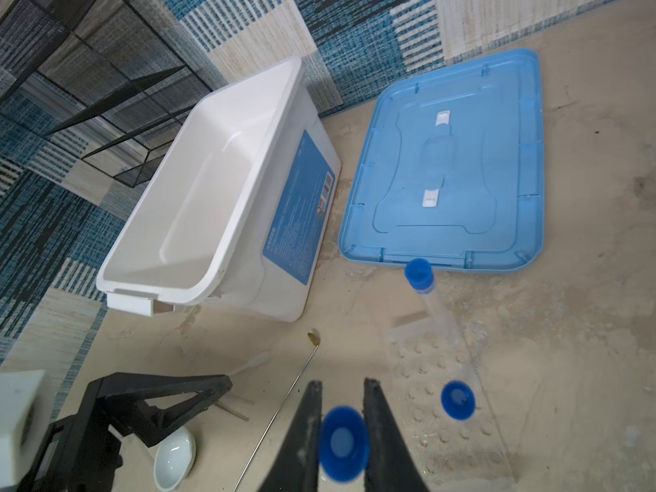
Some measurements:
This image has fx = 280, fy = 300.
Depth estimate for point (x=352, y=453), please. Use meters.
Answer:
0.079 meters
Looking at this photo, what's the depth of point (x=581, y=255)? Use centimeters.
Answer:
25.9 centimeters
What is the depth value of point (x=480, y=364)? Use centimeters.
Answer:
26.5 centimeters
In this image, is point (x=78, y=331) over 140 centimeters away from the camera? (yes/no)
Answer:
No
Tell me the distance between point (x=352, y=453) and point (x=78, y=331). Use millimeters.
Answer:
878 millimeters
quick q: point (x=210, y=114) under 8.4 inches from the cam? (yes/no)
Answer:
No
